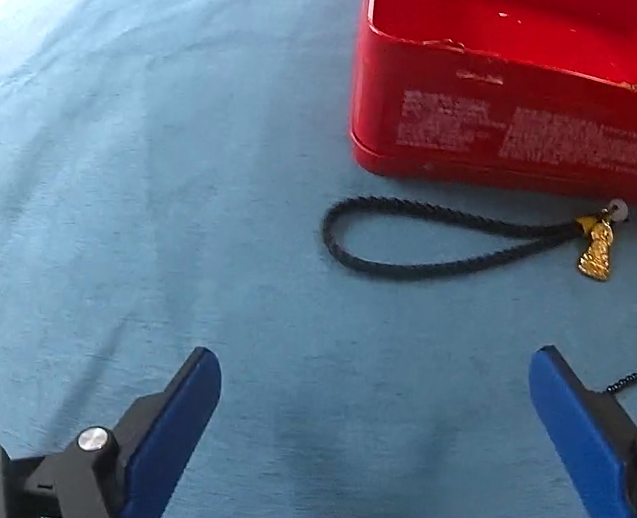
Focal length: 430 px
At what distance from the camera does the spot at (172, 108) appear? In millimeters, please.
208mm
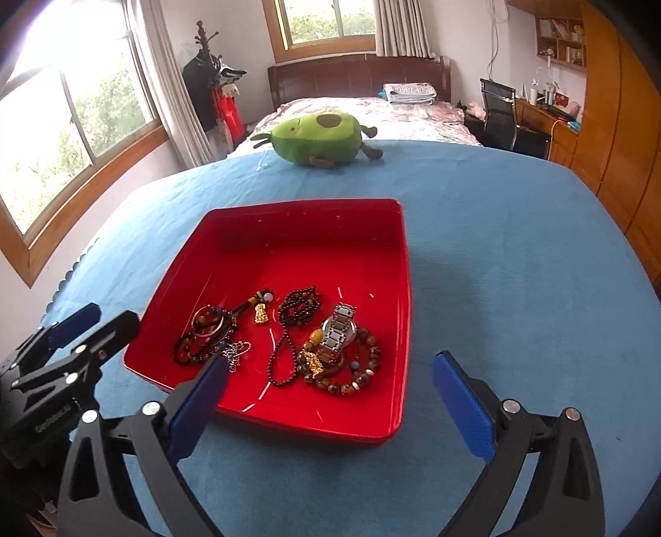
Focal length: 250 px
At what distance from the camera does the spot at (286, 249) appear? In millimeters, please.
333mm
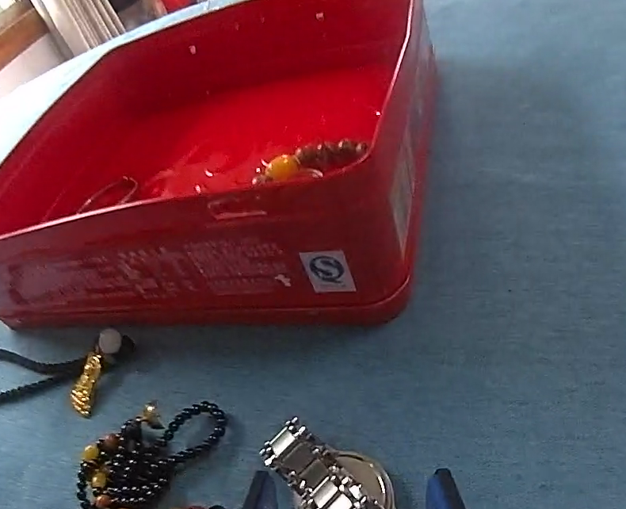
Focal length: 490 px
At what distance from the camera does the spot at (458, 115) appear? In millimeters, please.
257mm
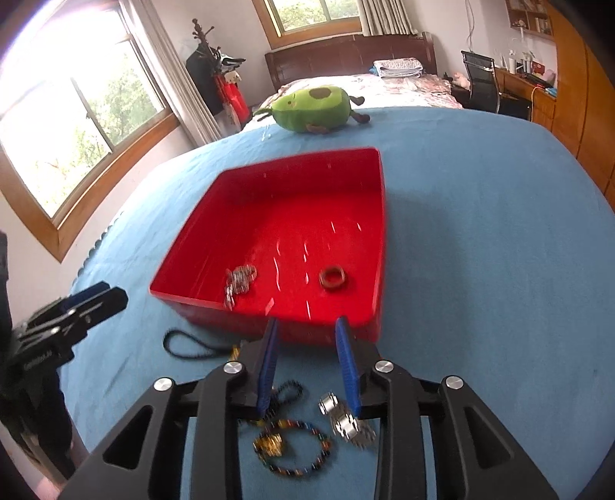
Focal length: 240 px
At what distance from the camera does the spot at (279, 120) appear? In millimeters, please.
480mm
